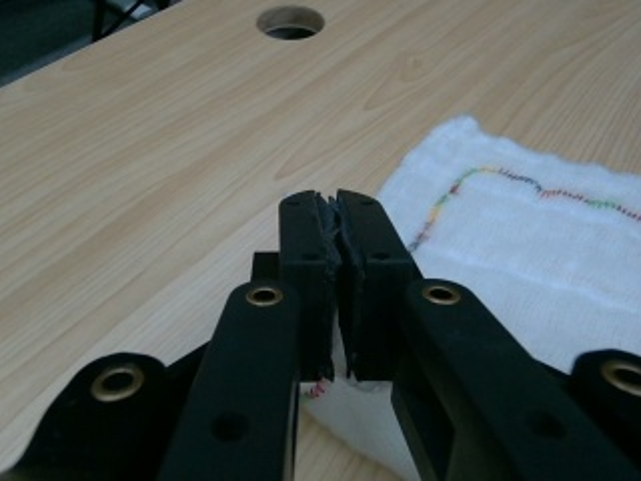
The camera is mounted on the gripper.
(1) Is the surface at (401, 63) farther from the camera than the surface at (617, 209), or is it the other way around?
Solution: The surface at (401, 63) is more distant.
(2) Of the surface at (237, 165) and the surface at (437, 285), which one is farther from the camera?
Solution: The surface at (237, 165) is farther.
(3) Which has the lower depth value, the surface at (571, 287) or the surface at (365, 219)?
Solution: Should be the surface at (365, 219).
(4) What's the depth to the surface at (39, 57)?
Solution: Its depth is about 1.402 m.
